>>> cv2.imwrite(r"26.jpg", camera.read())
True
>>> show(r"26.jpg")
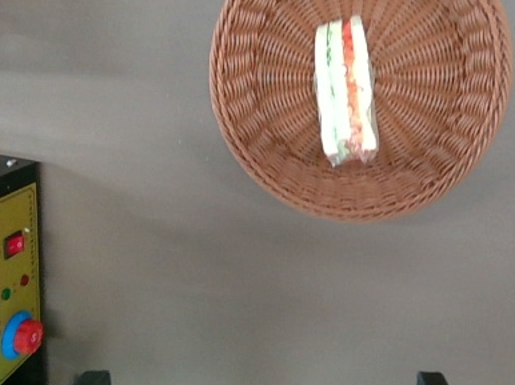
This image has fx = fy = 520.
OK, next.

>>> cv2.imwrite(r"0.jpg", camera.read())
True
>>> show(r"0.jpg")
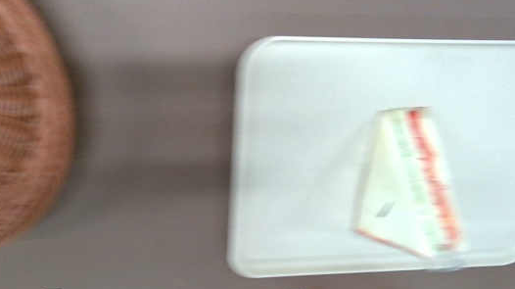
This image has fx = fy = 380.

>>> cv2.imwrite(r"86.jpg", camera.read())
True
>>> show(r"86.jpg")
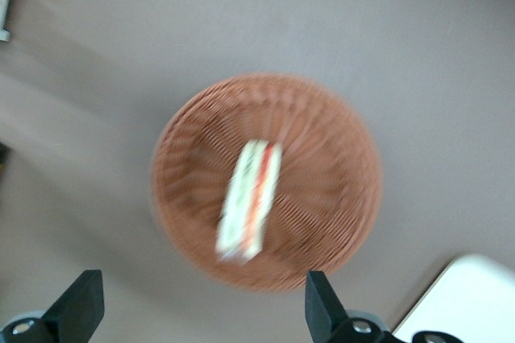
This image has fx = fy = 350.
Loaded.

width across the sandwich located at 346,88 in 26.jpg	5.2 centimeters.
